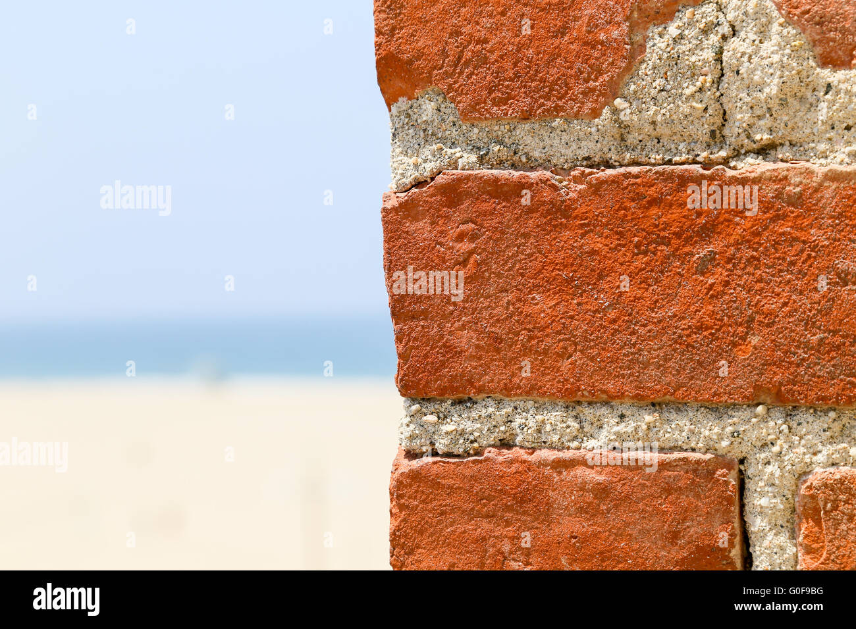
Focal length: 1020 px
How far does the camera sit from the red brick at pixel (564,512)? Use centimeters.
28.7
Tell me the distance between the camera and the spot at (428,326). Use centimeters.
29.3
Now find how far the spot at (490,516) is from the red brick at pixel (564,512). Use centimeters.
2.1
How far off is the spot at (490,516) from whoever took this picture? Use centimeters.
29.1
Guess how far the spot at (463,465) is from the lens. Use centimeters.
29.4
The spot at (430,210) is how far from the camera? Use centimeters.
29.3
